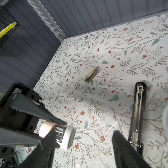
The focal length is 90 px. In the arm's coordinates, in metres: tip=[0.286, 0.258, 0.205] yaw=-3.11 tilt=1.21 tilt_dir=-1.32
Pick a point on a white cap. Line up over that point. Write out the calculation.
White cap: at (68, 136)
Going straight down, the gripper lands at: (124, 150)
Error right in the picture ≈ -0.029 m
Error up in the picture ≈ 0.003 m
Picture right, in the arm's axes = (cos(yaw), sin(yaw)) = (cos(-3.11), sin(-3.11)) = (-1.000, -0.032)
Picture up, in the arm's axes = (-sin(yaw), cos(yaw)) = (0.032, -1.000)
Move = error right * picture right + error up * picture up = -0.029 * (-1.000, -0.032) + 0.003 * (0.032, -1.000) = (0.029, -0.002) m
New position = tip + move = (0.286, 0.258) + (0.029, -0.002) = (0.315, 0.256) m
Distance to move = sqrt(0.029^2 + (-0.002)^2) = 0.029 m
Lined up to begin with (within 0.02 m)? 0.029 >= 0.02, so no
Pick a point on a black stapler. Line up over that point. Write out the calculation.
Black stapler: at (138, 110)
Going straight down, the gripper lands at: (124, 150)
Error right in the picture ≈ 0.057 m
Error up in the picture ≈ 0.069 m
Picture right, in the arm's axes = (cos(yaw), sin(yaw)) = (cos(-3.11), sin(-3.11)) = (-1.000, -0.032)
Picture up, in the arm's axes = (-sin(yaw), cos(yaw)) = (0.032, -1.000)
Move = error right * picture right + error up * picture up = 0.057 * (-1.000, -0.032) + 0.069 * (0.032, -1.000) = (-0.055, -0.071) m
New position = tip + move = (0.286, 0.258) + (-0.055, -0.071) = (0.231, 0.187) m
Distance to move = sqrt((-0.055)^2 + (-0.071)^2) = 0.090 m
Lined up to begin with (within 0.02 m)? 0.090 >= 0.02, so no
